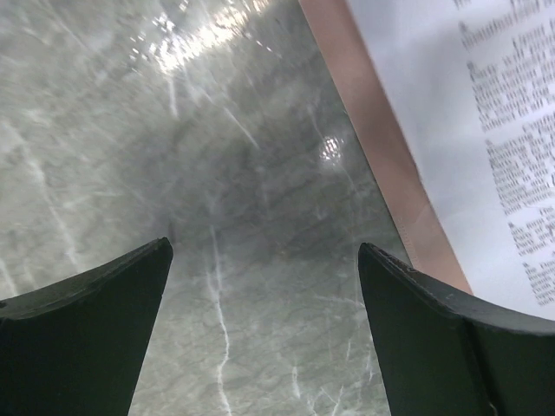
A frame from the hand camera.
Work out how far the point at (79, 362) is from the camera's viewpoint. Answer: 8.3 centimetres
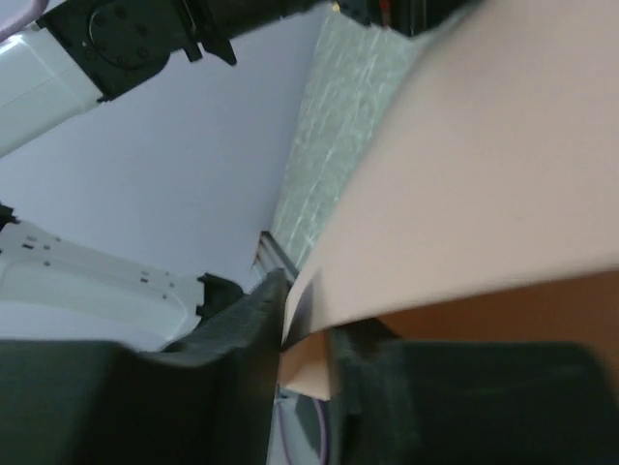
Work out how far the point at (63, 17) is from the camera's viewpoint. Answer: 22.4 centimetres
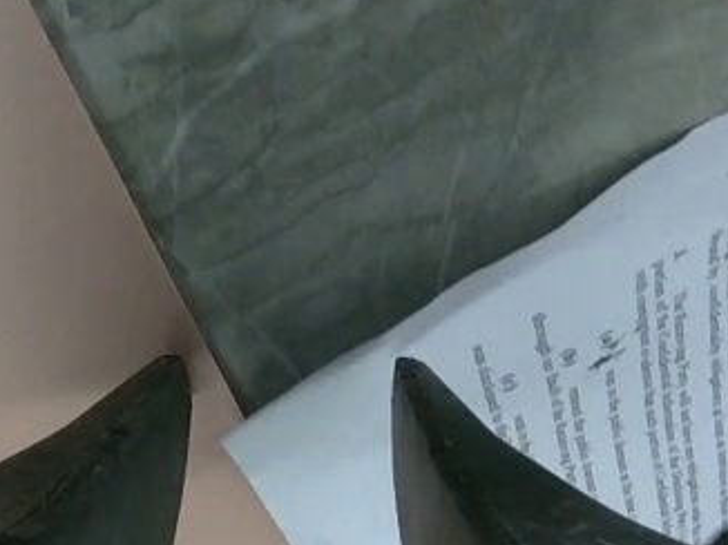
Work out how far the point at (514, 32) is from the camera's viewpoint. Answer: 13.7 centimetres
